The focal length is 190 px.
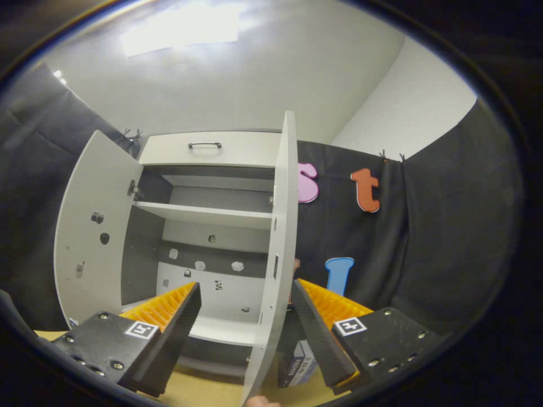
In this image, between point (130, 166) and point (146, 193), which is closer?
point (130, 166)

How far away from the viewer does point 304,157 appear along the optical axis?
0.926m

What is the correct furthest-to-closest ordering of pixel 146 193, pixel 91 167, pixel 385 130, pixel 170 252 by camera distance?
1. pixel 385 130
2. pixel 170 252
3. pixel 146 193
4. pixel 91 167

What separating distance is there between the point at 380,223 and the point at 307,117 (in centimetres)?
156.1

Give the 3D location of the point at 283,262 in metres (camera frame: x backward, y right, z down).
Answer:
(-0.211, 0.016, 0.082)

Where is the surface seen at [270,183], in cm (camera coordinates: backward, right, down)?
(-65.4, -0.4, -8.2)

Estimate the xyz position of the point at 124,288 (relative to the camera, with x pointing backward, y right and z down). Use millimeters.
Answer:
(-411, -498, 343)

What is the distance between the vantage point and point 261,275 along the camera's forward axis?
71.8 centimetres

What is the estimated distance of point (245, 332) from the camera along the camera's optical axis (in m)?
0.523

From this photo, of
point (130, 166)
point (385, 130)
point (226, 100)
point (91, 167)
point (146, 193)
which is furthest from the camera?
point (226, 100)

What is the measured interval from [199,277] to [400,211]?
1112 millimetres

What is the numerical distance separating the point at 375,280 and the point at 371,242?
22.9 centimetres

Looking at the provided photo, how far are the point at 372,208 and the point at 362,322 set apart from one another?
924 mm

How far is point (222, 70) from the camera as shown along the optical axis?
1.168 m

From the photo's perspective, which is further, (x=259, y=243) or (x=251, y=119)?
(x=251, y=119)

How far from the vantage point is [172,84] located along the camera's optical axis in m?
1.203

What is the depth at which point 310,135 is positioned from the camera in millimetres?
2147

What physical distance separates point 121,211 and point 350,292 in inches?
40.89

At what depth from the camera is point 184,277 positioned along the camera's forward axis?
674 mm

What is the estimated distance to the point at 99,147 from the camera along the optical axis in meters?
0.298

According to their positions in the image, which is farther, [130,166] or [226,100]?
[226,100]

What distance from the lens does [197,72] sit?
1.136 metres

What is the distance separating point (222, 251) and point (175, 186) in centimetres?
40.9
